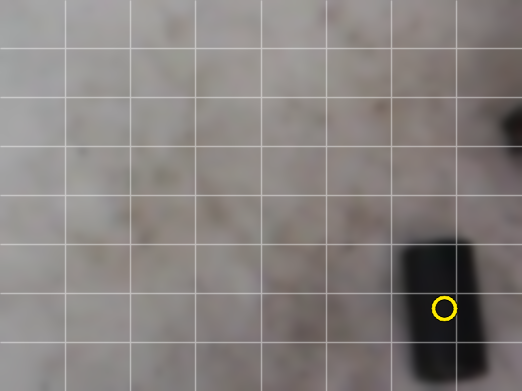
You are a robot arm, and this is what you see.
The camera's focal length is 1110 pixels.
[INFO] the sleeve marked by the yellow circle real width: 18 millimeters.
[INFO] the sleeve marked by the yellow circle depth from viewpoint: 276 millimeters.
